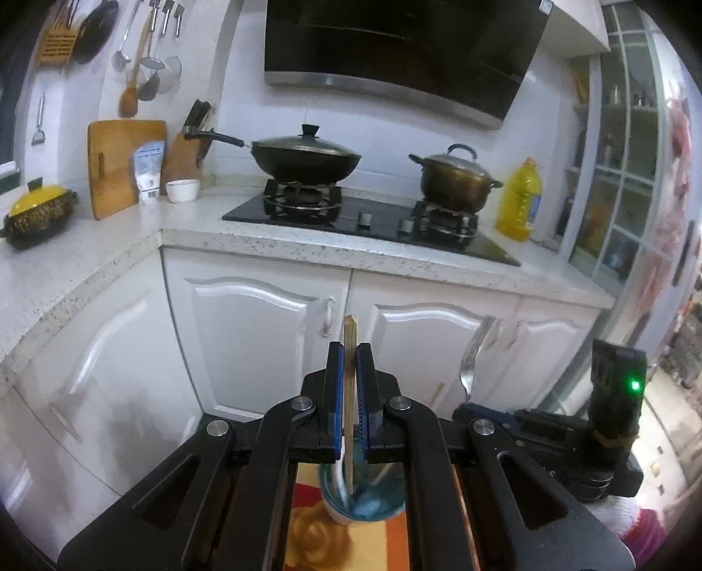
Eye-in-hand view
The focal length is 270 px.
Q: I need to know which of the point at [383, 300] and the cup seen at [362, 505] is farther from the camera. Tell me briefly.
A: The point at [383, 300], I'd say.
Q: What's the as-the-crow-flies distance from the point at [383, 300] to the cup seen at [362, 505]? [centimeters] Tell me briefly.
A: Roughly 42.4 centimetres in a straight line.
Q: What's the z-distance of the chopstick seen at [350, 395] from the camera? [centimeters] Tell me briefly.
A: 11.7 centimetres from the camera.
